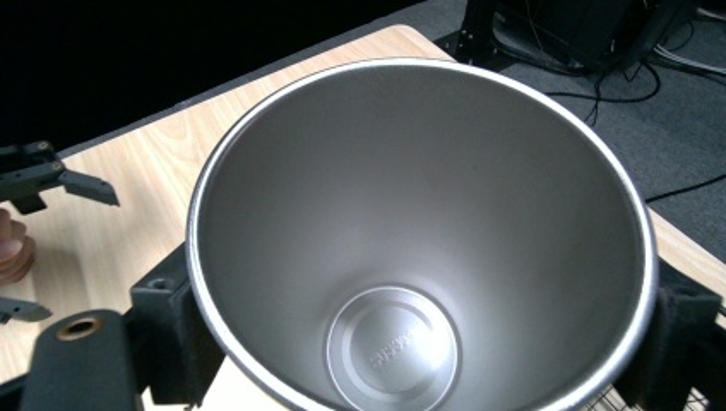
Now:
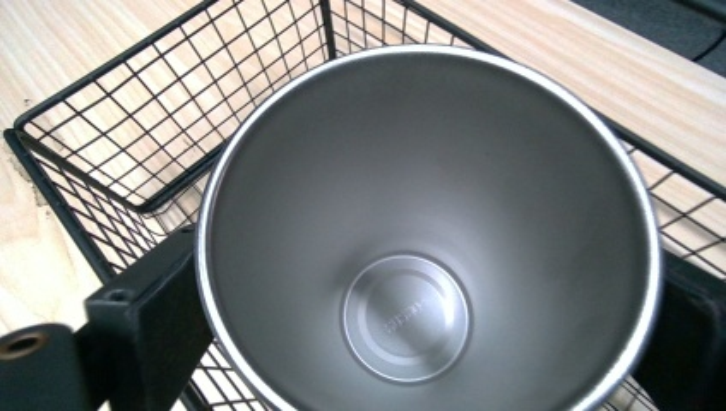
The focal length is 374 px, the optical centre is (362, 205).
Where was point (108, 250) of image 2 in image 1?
hidden
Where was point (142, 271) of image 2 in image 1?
on the gripper
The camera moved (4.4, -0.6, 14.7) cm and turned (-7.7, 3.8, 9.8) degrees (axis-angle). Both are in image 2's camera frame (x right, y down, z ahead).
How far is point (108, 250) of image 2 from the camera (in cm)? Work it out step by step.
Same point in image 1: hidden, so can't triangulate
Estimated depth ≈ 19.5 cm
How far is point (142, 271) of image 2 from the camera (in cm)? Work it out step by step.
Same point in image 1: it moves with the camera, so can't triangulate
Estimated depth ≈ 6.5 cm
